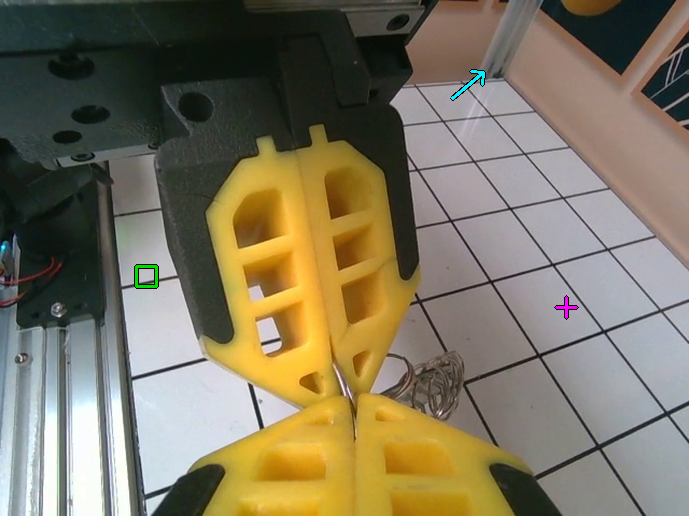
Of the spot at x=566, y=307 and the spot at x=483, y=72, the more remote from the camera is the spot at x=483, y=72.
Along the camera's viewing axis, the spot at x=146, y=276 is 43.8 cm out.
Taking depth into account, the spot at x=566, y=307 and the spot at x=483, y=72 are 57.3 cm apart.
